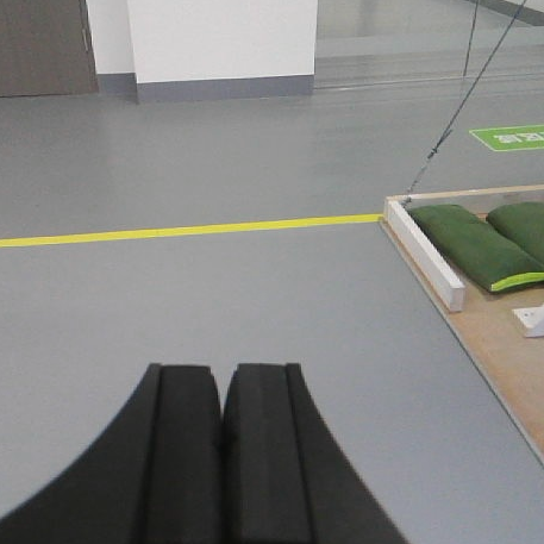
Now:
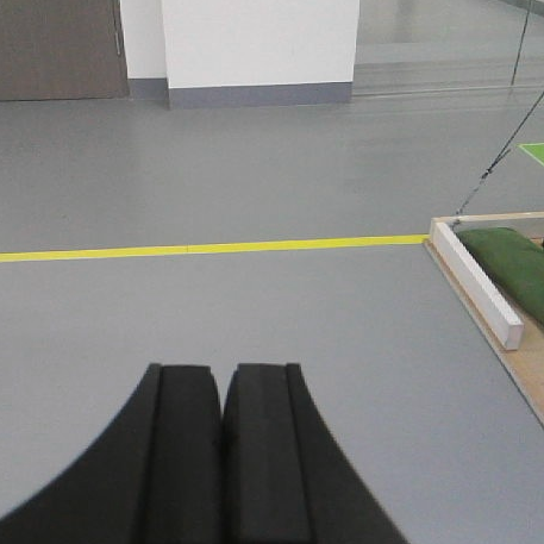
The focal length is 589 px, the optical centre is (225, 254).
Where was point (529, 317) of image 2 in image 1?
[471, 282]
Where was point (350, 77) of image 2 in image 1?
[311, 71]
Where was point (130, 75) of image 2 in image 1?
[98, 71]
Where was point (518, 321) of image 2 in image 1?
[461, 285]
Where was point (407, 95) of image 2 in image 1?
[366, 87]
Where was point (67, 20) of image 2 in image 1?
[34, 18]
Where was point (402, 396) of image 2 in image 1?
[357, 355]
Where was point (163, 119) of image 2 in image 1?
[132, 113]
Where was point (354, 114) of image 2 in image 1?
[315, 106]
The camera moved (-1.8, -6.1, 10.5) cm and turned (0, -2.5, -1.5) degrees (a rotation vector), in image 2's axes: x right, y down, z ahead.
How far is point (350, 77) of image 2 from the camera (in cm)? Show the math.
Match in image 1: (311, 71)
Lens distortion: small
Without the rotation = (311, 71) rotated by (0, 2.5, 1.5) degrees = (342, 72)
Disparity in x = 342 - 350 = -8 px, too small to triangulate
Depth ≈ 304.8 cm
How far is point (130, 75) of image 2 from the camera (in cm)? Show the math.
Match in image 1: (98, 71)
Lens distortion: small
Without the rotation = (98, 71) rotated by (0, 2.5, 1.5) degrees = (129, 70)
Disparity in y = 70 - 75 = -5 px, too small to triangulate
Depth ≈ 323.7 cm
